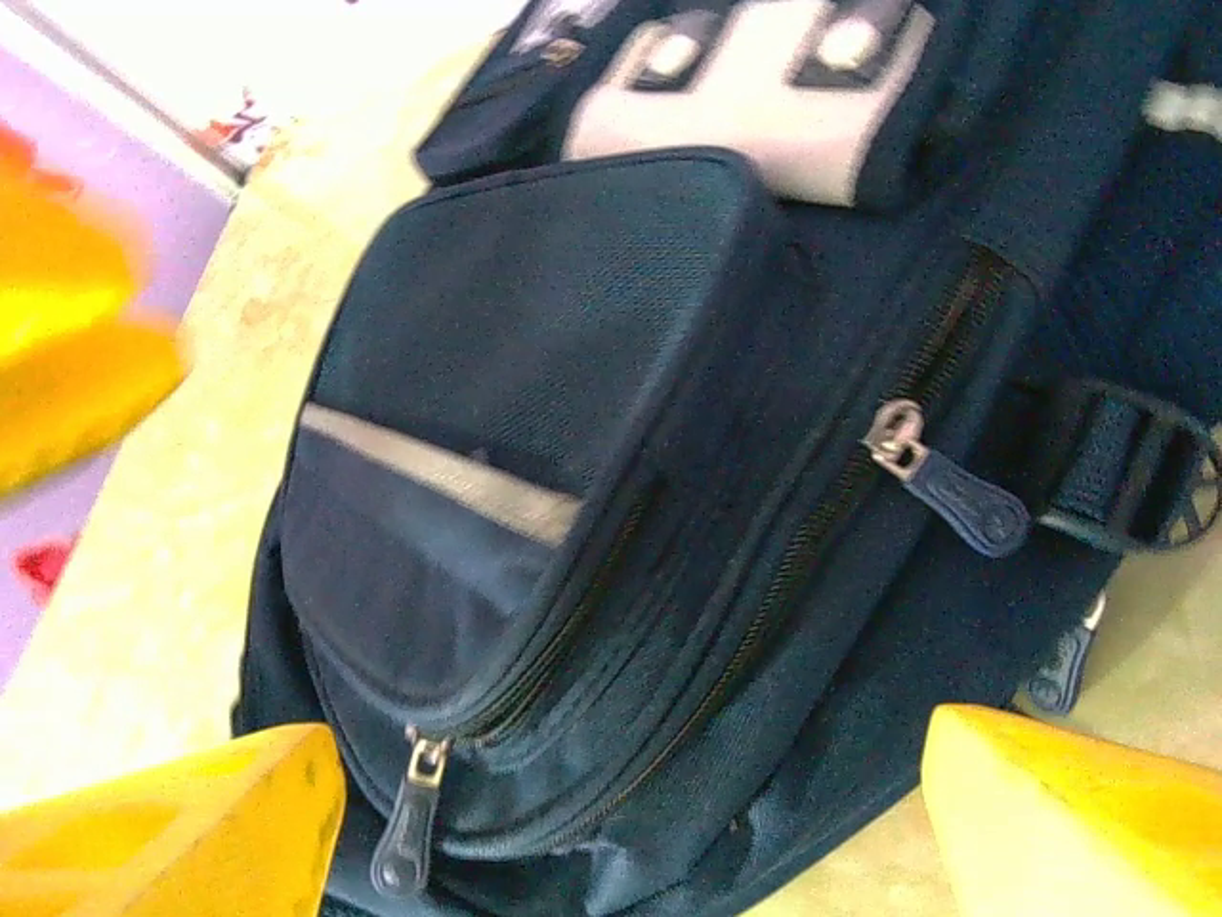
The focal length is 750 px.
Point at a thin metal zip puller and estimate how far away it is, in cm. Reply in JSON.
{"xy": [986, 514], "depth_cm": 15.3}
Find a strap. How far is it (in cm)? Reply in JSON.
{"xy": [1131, 478], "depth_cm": 15.5}
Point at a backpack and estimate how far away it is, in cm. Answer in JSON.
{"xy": [745, 415], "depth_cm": 15.9}
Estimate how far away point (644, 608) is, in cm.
15.4
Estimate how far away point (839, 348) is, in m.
0.160
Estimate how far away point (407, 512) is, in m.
0.207
